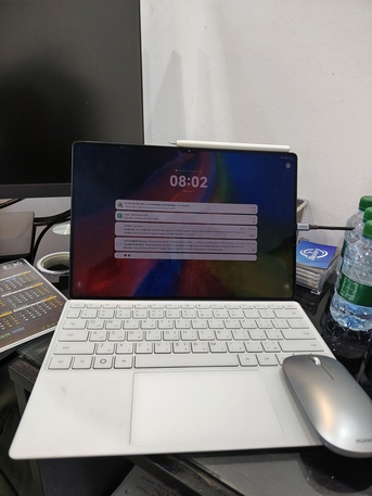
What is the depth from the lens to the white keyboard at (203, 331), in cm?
37.8
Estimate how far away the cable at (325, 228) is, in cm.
46.0
